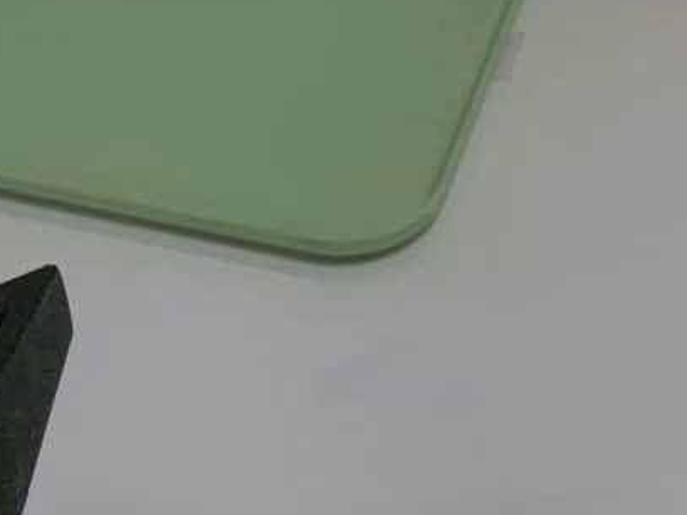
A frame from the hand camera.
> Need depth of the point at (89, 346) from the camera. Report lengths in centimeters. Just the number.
33.1
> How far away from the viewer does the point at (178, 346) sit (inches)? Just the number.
13.0
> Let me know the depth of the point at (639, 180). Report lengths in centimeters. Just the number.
36.7
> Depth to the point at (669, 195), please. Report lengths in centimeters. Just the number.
36.2
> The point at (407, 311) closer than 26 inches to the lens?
yes
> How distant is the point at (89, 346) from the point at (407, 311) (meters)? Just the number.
0.097
